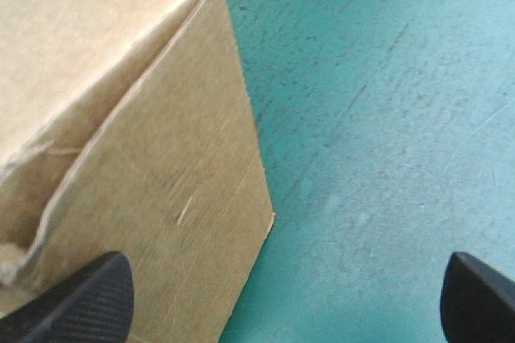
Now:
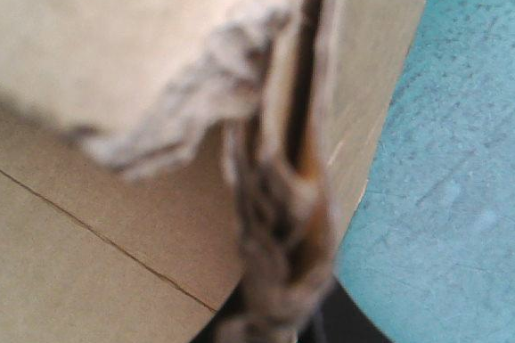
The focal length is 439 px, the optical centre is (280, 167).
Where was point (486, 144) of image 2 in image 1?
[326, 145]
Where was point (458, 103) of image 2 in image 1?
[302, 118]
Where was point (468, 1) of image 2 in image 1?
[300, 36]
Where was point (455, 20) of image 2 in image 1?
[292, 52]
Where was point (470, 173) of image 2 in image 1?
[318, 169]
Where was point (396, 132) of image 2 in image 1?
[260, 149]
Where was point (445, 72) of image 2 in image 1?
[289, 95]
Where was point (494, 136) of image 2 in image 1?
[332, 138]
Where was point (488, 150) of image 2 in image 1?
[328, 149]
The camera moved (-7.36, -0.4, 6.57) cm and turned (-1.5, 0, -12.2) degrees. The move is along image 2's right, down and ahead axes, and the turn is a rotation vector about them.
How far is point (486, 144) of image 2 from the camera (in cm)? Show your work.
In image 1: (326, 145)
Lens distortion: small
Without the rotation = (326, 145) rotated by (1.5, 0, 12.2) degrees = (331, 144)
Parallax in x = 331 − 486 = -155 px
Pixels from centre = 331 − 280 = 51 px
Depth = (focal length × move right − pixels from centre × move ahead) ÷ parallax = (439 × (-7.36) − 51 × 6.57) ÷ (-155) = (-3231.04 − 335.07) ÷ (-155) = -3566.11 ÷ (-155) = 23.0 cm
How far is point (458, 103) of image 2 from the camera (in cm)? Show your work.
In image 1: (302, 118)
Lens distortion: small
Without the rotation = (302, 118) rotated by (1.5, 0, 12.2) degrees = (313, 112)
Parallax in x = 313 − 458 = -145 px
Pixels from centre = 313 − 280 = 33 px
Depth = (focal length × move right − pixels from centre × move ahead) ÷ parallax = (439 × (-7.36) − 33 × 6.57) ÷ (-145) = (-3231.04 − 216.81) ÷ (-145) = -3447.85 ÷ (-145) = 23.8 cm
